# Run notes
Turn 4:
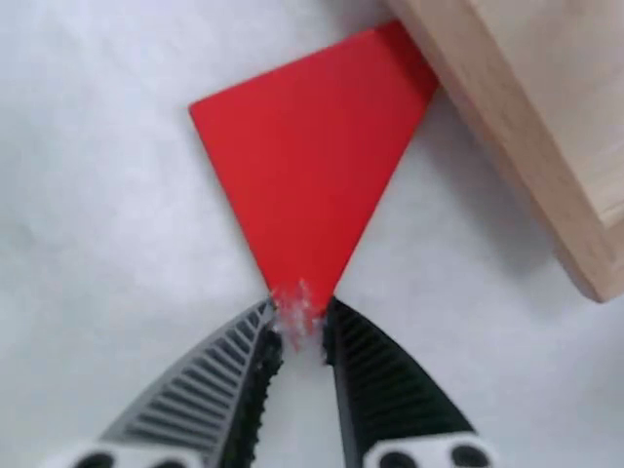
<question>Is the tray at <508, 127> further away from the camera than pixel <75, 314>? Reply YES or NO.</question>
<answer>NO</answer>
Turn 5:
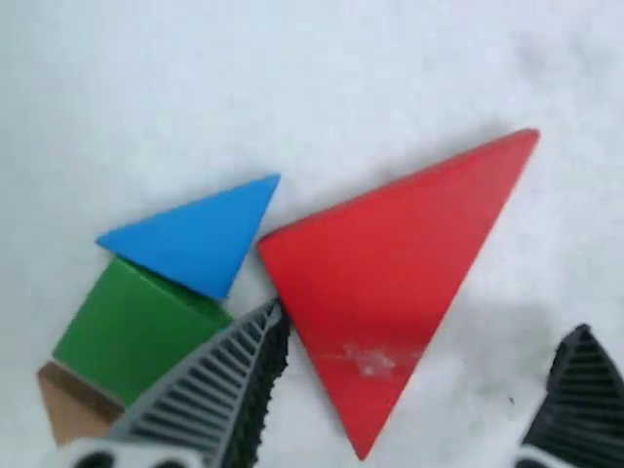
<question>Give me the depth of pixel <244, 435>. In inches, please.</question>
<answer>3.4 in</answer>
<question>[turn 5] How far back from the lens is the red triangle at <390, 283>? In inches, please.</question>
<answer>4.3 in</answer>
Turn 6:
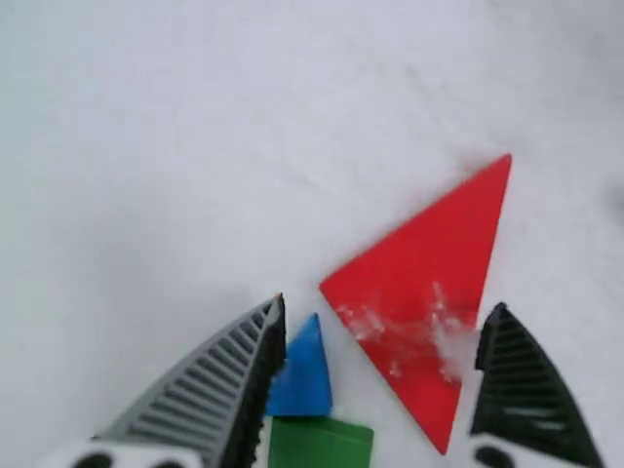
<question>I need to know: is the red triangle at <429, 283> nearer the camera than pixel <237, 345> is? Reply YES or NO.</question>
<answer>NO</answer>
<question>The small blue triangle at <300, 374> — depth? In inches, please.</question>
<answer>6.3 in</answer>
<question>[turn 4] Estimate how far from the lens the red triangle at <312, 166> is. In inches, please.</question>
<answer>4.4 in</answer>
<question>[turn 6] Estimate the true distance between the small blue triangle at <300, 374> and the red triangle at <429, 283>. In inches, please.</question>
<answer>2.2 in</answer>
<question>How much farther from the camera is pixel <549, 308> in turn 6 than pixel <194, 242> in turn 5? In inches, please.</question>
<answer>1.7 in</answer>
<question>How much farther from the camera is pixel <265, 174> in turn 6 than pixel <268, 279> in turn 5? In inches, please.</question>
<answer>1.6 in</answer>
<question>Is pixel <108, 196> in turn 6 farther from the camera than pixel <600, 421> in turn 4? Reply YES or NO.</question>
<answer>YES</answer>
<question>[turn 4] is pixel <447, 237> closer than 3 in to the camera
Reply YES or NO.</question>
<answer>NO</answer>
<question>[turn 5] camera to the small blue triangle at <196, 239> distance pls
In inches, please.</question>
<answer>4.3 in</answer>
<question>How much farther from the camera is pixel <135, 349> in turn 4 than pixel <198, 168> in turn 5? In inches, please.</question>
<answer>0.8 in</answer>
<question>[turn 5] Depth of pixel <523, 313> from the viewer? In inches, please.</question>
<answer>4.8 in</answer>
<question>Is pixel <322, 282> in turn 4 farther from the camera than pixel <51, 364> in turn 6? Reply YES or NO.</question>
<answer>NO</answer>
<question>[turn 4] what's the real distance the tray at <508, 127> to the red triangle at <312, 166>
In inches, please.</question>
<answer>1.8 in</answer>
